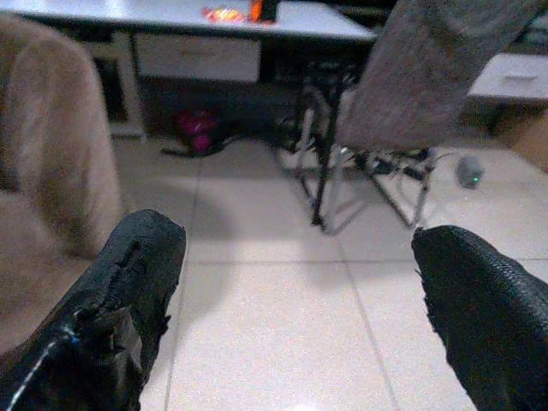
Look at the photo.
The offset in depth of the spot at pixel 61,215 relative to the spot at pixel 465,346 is 51.4 centimetres.
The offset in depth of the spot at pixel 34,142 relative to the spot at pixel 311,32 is -31.6 centimetres.
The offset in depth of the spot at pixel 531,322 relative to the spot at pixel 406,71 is -84.4 centimetres.
